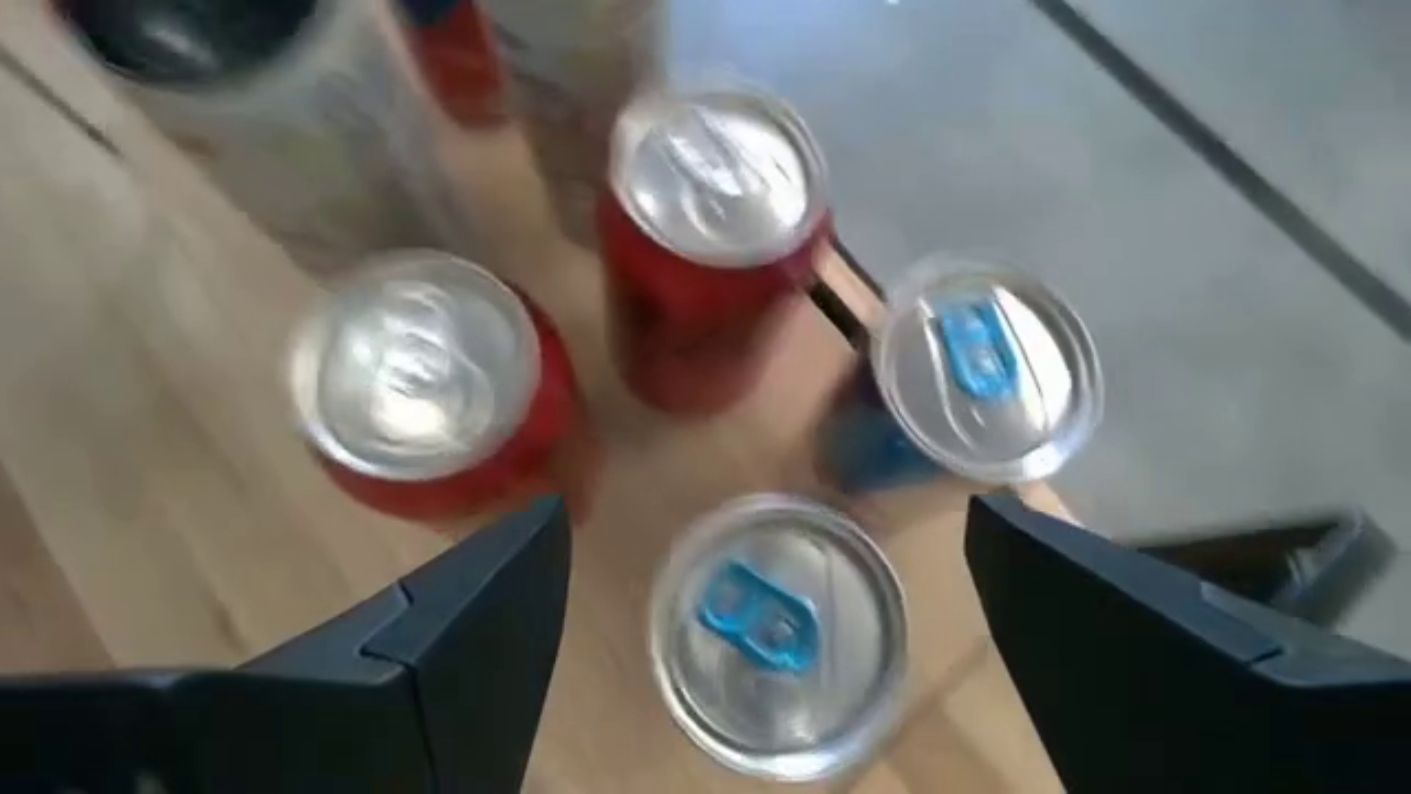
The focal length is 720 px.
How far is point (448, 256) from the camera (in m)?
0.17
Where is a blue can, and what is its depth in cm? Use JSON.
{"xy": [966, 398], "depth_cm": 15.5}
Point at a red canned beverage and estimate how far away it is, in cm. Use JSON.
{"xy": [437, 400], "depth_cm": 16.1}
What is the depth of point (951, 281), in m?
0.16
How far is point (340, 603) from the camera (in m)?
0.30
